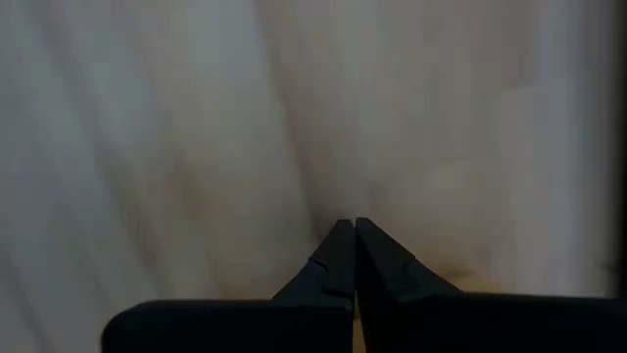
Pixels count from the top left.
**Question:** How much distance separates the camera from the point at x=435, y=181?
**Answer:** 11.9 cm

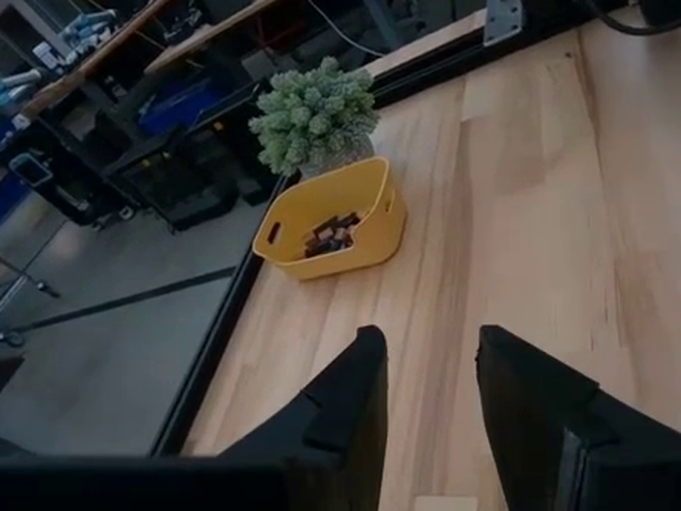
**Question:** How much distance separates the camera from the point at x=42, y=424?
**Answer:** 251.8 cm

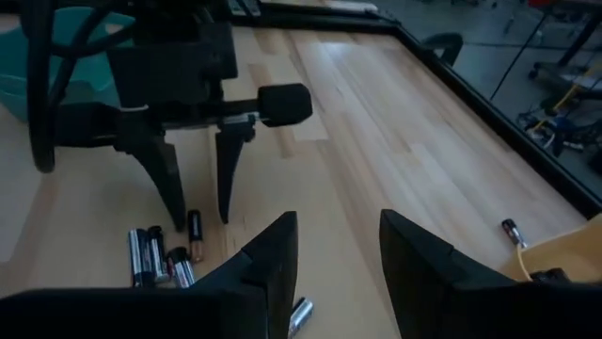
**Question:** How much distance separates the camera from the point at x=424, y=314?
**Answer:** 7.1 cm

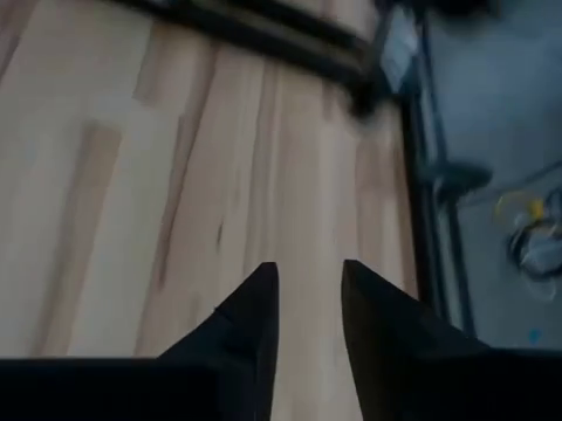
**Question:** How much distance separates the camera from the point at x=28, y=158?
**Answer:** 26.6 cm

